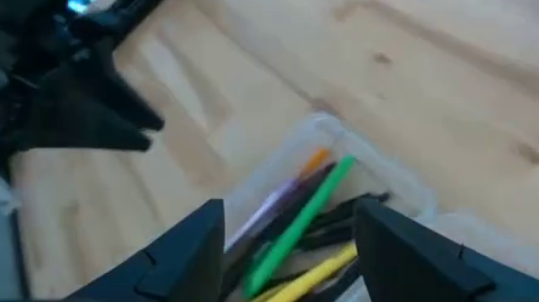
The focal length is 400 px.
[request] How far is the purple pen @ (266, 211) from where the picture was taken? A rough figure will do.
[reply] 33 cm
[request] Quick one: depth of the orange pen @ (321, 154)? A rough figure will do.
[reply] 34 cm
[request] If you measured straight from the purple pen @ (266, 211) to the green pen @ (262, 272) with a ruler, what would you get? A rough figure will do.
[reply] 5 cm
